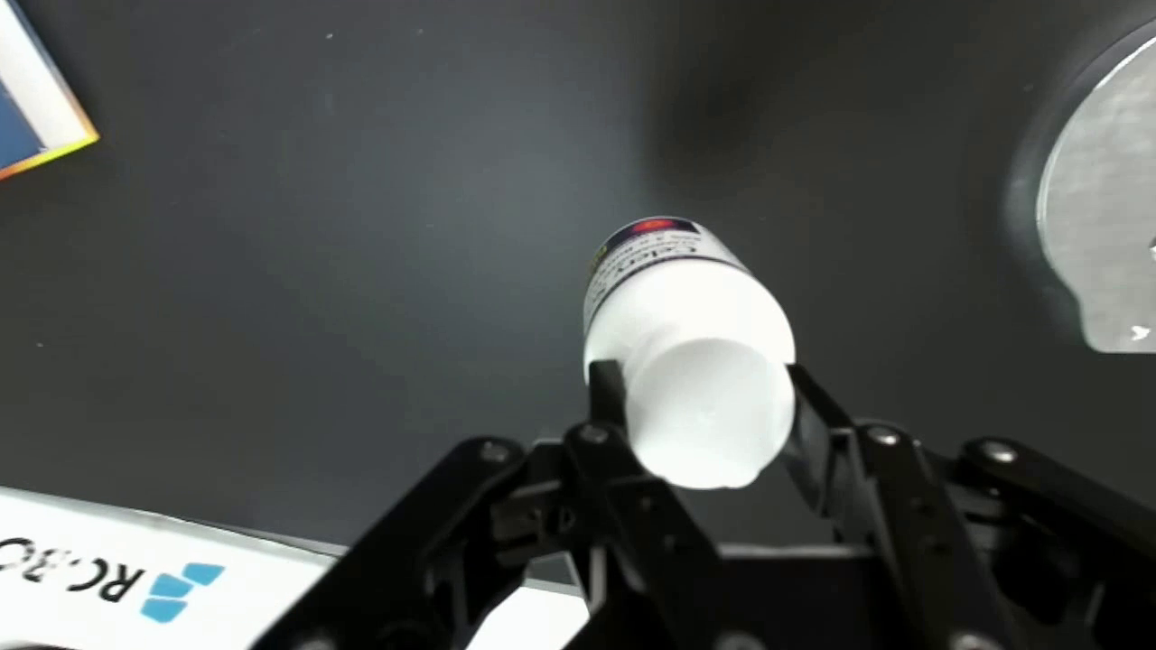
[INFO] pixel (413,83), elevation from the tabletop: 0 inches
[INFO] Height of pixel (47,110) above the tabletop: 1 inch
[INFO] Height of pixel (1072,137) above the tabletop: 1 inch
